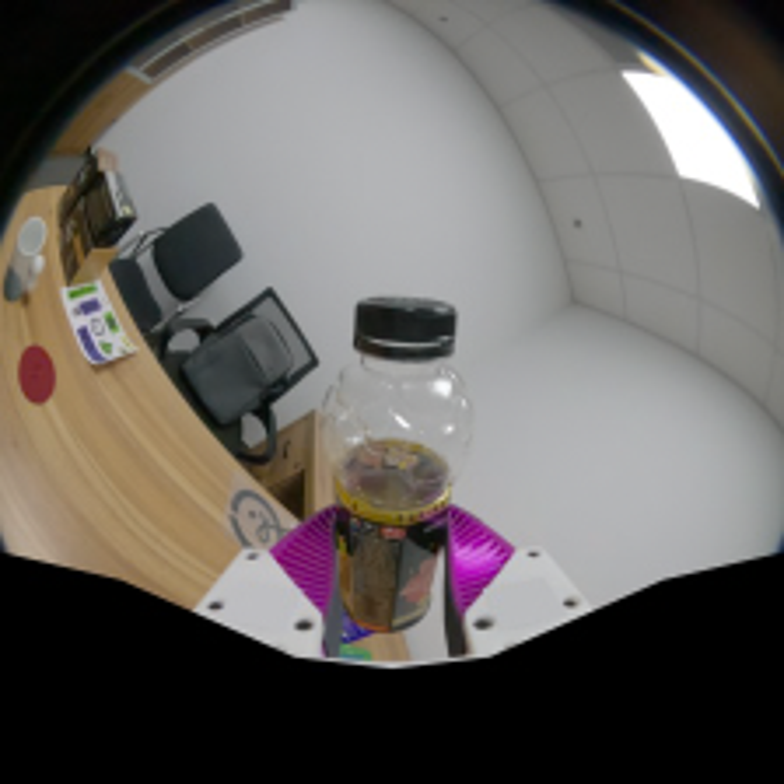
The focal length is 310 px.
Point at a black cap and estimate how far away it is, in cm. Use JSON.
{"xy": [404, 330], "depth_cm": 9.3}
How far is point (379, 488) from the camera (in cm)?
10.0
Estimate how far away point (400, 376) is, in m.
0.100
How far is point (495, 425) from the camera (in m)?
1.470
